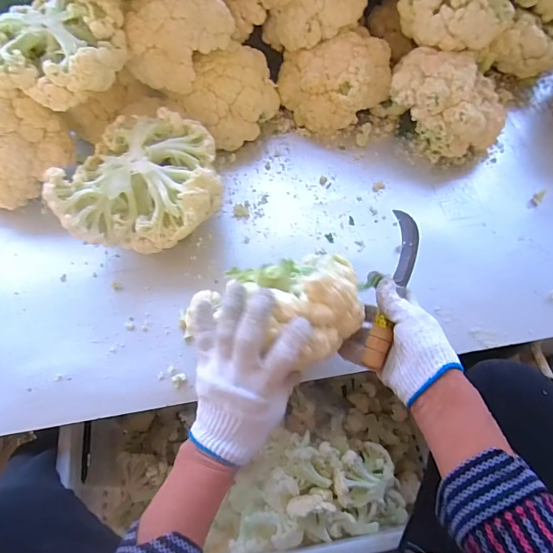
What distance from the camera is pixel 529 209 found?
25.22 inches

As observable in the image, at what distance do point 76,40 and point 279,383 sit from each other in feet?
1.689

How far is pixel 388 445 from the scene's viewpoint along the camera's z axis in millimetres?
629

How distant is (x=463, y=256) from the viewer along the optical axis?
0.611 meters

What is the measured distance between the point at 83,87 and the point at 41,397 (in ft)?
1.333

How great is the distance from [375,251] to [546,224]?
0.913 feet

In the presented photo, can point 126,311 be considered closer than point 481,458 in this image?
No

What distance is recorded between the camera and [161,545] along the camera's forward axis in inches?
12.49

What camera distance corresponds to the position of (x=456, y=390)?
360mm

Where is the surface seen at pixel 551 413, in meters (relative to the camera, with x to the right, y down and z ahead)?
(0.291, 0.145, 0.424)

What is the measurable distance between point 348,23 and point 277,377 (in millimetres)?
583

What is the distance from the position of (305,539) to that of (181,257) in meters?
0.413

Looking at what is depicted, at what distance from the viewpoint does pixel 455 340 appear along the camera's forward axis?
558 millimetres

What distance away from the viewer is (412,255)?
45.1 centimetres

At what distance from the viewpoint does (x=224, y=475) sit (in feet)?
1.176

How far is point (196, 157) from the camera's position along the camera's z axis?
1.859ft

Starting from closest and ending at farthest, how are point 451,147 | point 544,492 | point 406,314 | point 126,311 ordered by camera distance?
point 544,492 → point 406,314 → point 126,311 → point 451,147

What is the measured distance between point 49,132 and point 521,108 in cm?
79.7

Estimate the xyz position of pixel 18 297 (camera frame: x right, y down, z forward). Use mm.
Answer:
(-371, 31, 574)

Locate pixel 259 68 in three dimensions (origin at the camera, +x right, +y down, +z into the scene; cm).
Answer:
(-2.9, -35.2, 67.6)

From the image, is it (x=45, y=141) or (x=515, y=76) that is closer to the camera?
(x=45, y=141)

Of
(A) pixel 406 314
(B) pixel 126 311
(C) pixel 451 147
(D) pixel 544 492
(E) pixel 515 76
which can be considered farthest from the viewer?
(E) pixel 515 76

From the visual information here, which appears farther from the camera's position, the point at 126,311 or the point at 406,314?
the point at 126,311
